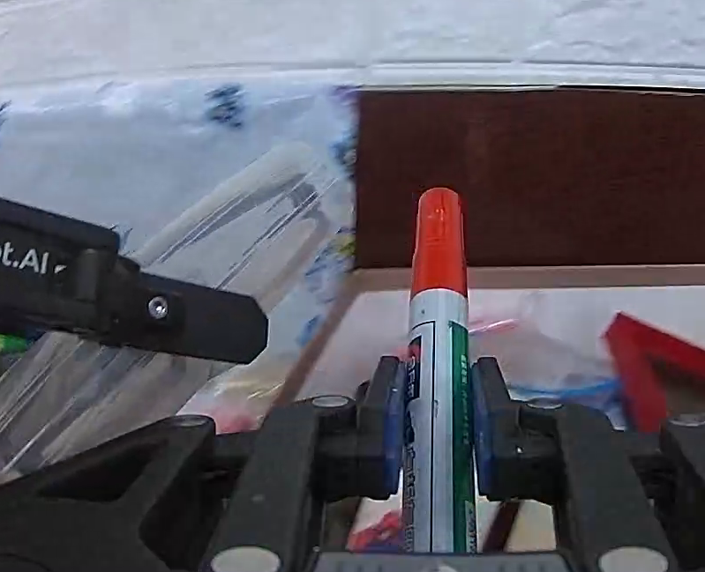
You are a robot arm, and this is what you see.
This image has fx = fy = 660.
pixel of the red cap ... <439, 245>
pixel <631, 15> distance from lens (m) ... 0.370
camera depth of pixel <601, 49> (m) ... 0.384
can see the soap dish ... no
